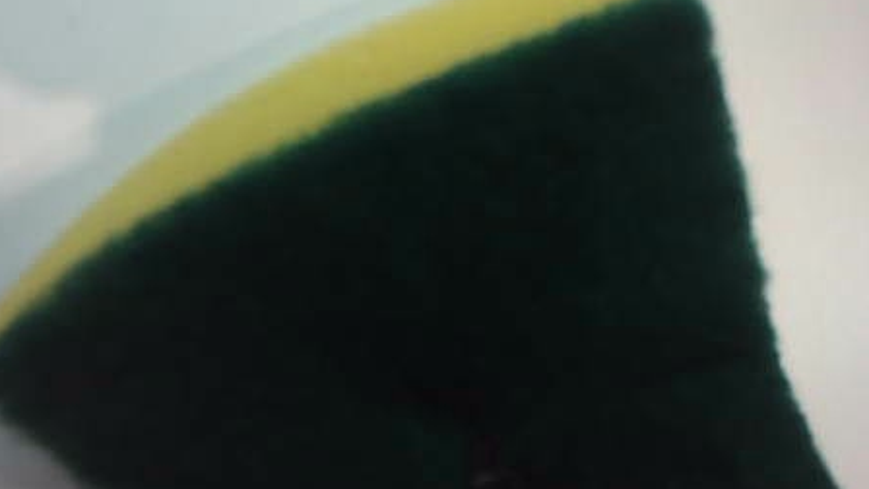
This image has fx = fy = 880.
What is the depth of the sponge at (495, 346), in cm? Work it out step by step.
True size: about 7.3 cm
Opposite edges: (83, 480), (758, 261)
Apparent size = sqrt((758 - 83)^2 + (480 - 261)^2) = 710 px
Depth = focal length * true size / apparent size = 880 * 7.3 / 710 = 9.0 cm
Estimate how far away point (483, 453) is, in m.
0.091
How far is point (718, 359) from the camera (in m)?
0.099
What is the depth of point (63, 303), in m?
0.078
